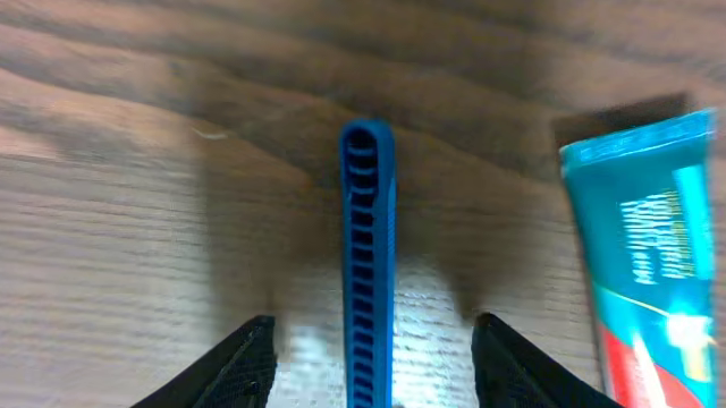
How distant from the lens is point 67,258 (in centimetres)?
9.5

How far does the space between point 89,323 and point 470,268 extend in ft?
0.345

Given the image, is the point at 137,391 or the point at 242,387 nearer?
the point at 242,387

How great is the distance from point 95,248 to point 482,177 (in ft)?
0.332

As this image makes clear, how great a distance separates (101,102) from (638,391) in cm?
15.1

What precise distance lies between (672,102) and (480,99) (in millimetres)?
48

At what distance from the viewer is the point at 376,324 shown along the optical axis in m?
0.094

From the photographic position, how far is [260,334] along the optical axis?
8.5 cm

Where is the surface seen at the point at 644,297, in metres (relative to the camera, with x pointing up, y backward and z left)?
(-0.022, -0.088, -0.067)

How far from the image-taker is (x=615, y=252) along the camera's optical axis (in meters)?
0.089

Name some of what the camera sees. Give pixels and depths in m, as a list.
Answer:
- blue razor (368, 249): 0.093 m
- table (114, 227): 0.093 m

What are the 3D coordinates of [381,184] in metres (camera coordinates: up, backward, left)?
(0.005, -0.087, -0.004)

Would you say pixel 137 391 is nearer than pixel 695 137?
No

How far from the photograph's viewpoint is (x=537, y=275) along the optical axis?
0.101m

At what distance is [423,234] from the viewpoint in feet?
0.315

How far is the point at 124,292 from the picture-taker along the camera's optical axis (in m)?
0.098

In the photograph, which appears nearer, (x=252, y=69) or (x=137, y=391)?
(x=252, y=69)

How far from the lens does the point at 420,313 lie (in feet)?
0.335
